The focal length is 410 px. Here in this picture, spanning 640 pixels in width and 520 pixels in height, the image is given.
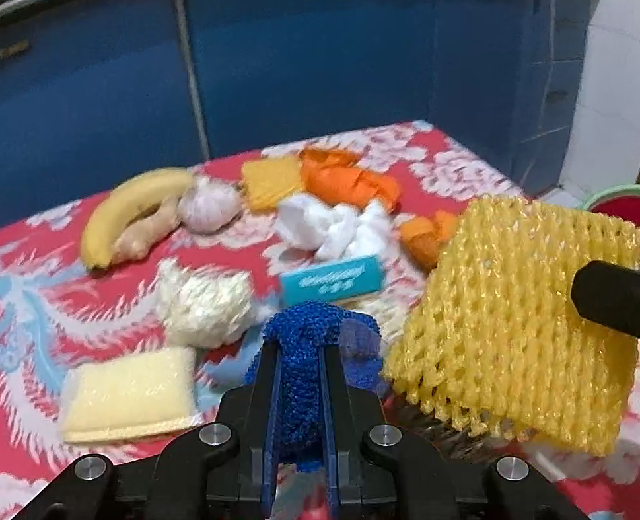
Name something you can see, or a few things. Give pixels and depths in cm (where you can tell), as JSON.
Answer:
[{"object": "banana", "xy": [129, 214], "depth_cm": 34.3}, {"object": "crumpled white bag", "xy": [202, 306], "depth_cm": 22.1}, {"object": "yellow sponge", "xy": [129, 399], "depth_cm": 19.9}, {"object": "red flowered tablecloth", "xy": [4, 491], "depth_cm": 16.0}, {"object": "garlic bulb", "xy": [209, 214], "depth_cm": 32.6}, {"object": "blue mesh net", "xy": [314, 326]}]

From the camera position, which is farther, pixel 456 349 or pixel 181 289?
pixel 181 289

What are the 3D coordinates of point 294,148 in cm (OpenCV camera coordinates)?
(-2.9, -12.9, 45.8)

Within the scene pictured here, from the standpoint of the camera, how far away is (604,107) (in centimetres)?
104.9

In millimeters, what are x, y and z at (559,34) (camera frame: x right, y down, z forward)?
(686, -631, 880)

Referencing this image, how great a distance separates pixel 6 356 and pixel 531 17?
1161 mm

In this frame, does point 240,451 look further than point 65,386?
No

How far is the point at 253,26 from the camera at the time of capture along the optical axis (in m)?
0.510

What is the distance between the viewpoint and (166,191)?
365 mm

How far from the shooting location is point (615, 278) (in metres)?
0.097

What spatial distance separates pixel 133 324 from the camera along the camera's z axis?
267mm

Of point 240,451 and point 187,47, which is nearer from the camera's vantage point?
point 240,451

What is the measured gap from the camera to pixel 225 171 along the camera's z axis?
0.424 m

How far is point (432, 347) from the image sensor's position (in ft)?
0.408

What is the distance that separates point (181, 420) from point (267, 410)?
0.450 ft

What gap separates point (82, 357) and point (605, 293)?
0.294m

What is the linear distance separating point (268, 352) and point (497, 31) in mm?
936

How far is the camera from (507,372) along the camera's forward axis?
0.114 m
